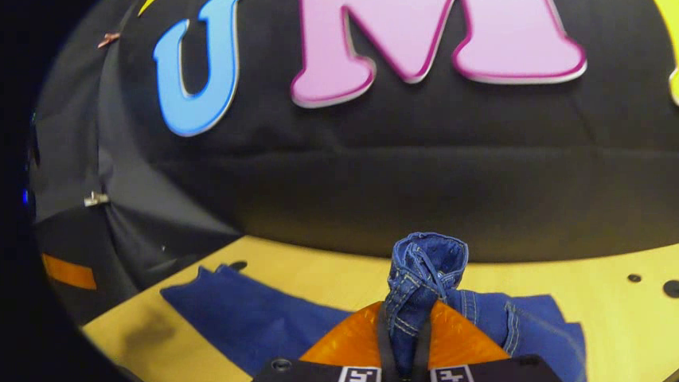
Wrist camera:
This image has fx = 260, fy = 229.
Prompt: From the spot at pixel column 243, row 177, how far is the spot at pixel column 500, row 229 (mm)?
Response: 493 mm

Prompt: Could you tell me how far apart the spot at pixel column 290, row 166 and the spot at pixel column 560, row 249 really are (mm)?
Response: 525 mm

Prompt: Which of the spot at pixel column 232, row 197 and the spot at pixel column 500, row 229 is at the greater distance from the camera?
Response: the spot at pixel column 232, row 197

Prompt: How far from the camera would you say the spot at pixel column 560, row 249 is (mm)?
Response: 328 mm

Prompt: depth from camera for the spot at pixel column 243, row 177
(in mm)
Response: 502 mm

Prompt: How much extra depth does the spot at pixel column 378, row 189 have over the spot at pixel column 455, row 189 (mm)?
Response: 52 mm

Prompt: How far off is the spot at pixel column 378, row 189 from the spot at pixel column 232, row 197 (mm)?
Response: 360 mm

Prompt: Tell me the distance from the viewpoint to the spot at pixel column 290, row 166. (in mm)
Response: 430 mm

